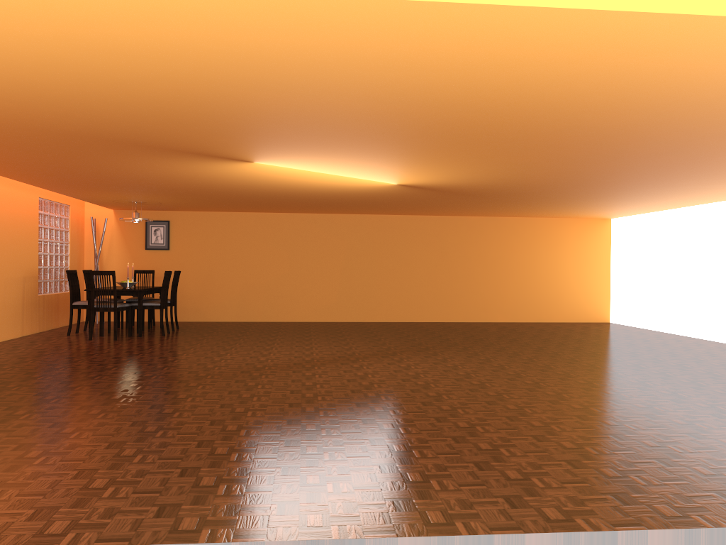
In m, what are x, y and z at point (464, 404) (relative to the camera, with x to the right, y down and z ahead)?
(0.64, 0.84, 4.01)

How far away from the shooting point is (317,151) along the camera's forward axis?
4627 millimetres

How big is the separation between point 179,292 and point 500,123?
7182mm

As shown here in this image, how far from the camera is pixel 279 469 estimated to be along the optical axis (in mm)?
2678

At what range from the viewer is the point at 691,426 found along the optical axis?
3499 millimetres

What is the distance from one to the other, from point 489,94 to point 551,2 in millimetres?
1030

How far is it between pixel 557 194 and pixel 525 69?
186 inches

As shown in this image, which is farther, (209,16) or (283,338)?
(283,338)

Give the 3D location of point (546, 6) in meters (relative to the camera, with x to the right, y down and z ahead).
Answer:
(0.60, -0.87, 2.04)

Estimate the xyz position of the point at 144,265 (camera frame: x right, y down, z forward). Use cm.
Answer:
(-337, -10, 971)

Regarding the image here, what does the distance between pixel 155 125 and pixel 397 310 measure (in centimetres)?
669

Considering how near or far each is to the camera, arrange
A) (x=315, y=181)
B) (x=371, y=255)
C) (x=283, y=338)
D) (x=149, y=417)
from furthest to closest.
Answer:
(x=371, y=255) > (x=283, y=338) > (x=315, y=181) > (x=149, y=417)

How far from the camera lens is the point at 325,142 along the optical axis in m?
4.28

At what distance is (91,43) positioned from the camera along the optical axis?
242 cm

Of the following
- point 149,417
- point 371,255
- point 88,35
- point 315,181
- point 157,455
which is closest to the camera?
point 88,35

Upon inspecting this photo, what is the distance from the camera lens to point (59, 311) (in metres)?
8.65

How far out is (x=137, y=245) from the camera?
31.8 ft

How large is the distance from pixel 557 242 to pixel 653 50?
26.8 feet

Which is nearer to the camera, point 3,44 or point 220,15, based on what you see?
point 220,15

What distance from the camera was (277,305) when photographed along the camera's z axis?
9904mm

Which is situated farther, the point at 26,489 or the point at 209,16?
the point at 26,489

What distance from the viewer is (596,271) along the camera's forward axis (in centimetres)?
1038

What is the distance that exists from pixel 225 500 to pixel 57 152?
354 cm
